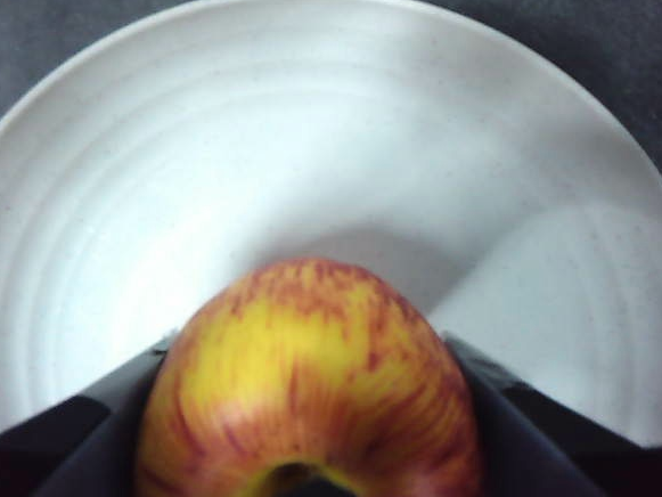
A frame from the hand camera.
**Give a pixel on the plate, and its distance along the optical axis in meters.**
(166, 148), 0.132 m

**Give a pixel on the apple, and its distance along the optical axis in meters.**
(308, 434), 0.078 m

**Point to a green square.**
Not visible.

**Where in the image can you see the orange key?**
Not in view.

